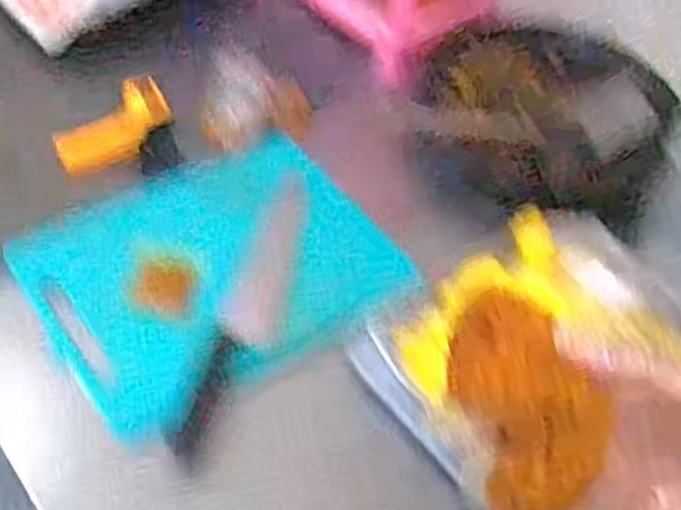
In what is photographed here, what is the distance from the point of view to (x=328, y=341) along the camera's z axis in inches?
28.70

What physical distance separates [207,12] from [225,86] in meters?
0.09

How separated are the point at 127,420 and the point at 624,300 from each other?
0.43 m

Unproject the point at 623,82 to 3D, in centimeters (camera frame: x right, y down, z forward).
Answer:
(29.6, -18.3, 94.0)

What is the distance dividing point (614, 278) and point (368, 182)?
43.5 centimetres

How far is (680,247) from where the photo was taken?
0.85 meters

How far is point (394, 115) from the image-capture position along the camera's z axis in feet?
3.50

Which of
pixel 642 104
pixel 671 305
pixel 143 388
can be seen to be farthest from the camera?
pixel 642 104

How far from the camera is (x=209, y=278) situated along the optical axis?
30.11 inches

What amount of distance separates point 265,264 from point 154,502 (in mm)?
241

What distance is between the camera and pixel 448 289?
79.2cm

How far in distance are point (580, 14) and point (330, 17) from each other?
0.29 metres

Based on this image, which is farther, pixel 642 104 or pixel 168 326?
pixel 642 104

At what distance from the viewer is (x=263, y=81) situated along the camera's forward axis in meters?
0.91

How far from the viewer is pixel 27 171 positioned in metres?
1.12

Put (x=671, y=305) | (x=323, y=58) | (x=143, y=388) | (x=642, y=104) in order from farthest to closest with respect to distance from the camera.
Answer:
(x=323, y=58)
(x=642, y=104)
(x=671, y=305)
(x=143, y=388)

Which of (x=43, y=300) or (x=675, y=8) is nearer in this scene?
(x=43, y=300)

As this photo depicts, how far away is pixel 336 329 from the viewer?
73.3 cm

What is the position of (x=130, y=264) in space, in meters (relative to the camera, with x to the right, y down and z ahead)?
(-0.197, 0.009, 0.763)

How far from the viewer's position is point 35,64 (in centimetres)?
109.6

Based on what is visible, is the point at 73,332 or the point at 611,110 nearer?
the point at 73,332

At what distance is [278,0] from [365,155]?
23.5 centimetres

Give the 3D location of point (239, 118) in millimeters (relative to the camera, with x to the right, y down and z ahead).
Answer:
(-111, -149, 908)
